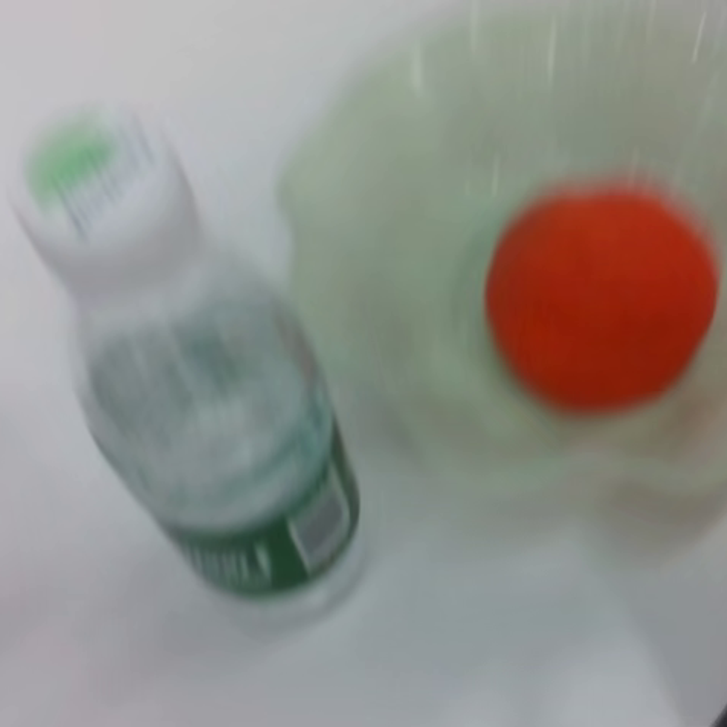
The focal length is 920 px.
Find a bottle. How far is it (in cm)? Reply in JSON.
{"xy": [219, 411], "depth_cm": 22.4}
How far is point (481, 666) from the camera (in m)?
0.305
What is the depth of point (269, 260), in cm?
39.6
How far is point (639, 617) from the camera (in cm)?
31.1
